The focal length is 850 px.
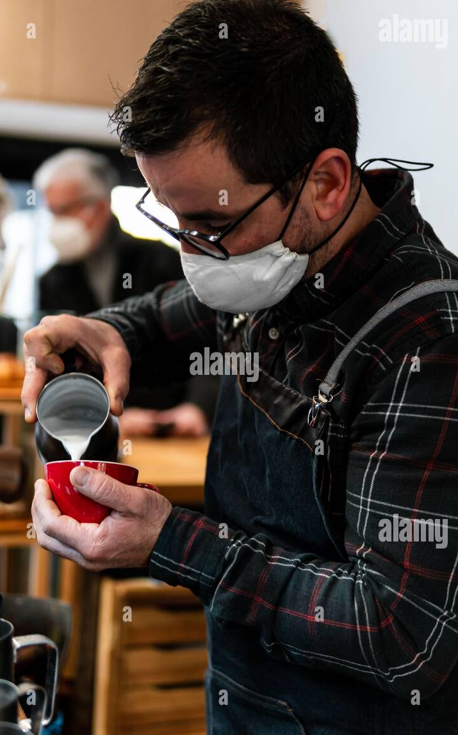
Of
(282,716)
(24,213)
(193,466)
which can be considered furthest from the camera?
(24,213)

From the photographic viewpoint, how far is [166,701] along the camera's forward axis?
1.98 metres

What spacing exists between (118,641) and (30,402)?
115 cm

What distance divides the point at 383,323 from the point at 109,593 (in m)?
1.33

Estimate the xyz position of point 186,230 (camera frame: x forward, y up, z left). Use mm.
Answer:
(873, 139, 44)

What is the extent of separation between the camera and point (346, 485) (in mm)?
826

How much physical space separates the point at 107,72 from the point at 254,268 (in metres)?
0.44

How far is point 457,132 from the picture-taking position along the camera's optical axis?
107 cm

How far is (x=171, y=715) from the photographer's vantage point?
1.99 metres

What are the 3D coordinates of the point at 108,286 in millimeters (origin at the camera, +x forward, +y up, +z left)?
(2963, 281, 417)

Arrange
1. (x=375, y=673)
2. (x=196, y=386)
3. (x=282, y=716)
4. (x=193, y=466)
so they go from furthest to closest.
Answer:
1. (x=196, y=386)
2. (x=193, y=466)
3. (x=282, y=716)
4. (x=375, y=673)

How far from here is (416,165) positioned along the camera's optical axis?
112 cm

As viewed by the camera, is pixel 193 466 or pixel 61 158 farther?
pixel 61 158

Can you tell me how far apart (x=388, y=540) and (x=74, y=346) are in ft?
1.58

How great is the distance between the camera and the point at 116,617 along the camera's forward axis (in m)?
1.92

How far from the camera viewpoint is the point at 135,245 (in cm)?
271

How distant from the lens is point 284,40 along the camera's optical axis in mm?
831

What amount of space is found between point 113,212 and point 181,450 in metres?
1.03

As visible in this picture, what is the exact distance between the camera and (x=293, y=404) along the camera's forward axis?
93cm

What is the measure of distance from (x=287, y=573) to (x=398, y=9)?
0.73m

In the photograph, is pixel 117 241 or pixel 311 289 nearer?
pixel 311 289

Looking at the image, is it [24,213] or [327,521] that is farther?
[24,213]

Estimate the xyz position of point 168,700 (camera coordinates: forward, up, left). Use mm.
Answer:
(1987, -785, 142)
